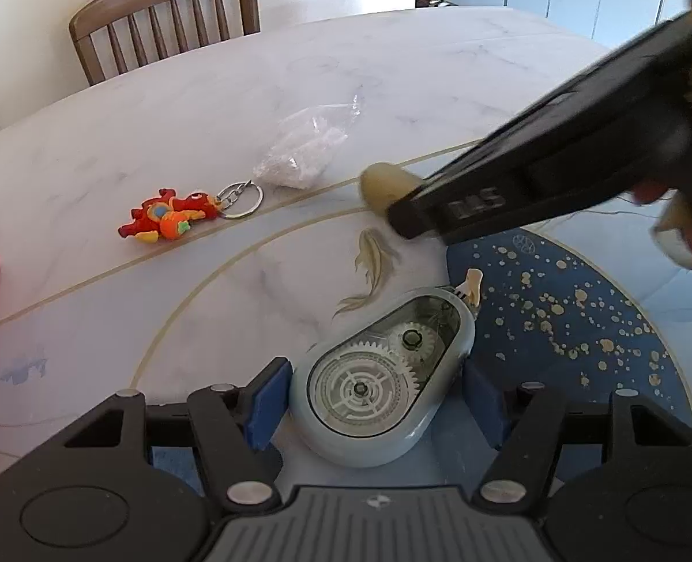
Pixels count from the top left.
> Depth of the spot at <102, 60> from the viewer? Round it.
31 inches.
> Give me the range from the camera to the spot at <151, 498>. Round it.
2 inches.
> Would you say the spot at <112, 202> or the spot at <496, 342> is farther from the camera?
The spot at <112, 202>.
> What's the depth of the spot at <145, 75> in this frame? Round it.
15 inches.
> Of the spot at <59, 419> and the spot at <102, 242>, which is a longer way from the camera?
The spot at <102, 242>.
> I'd like to know the distance between the spot at <151, 498> and the spot at <102, 60>. Round it.
42 inches.
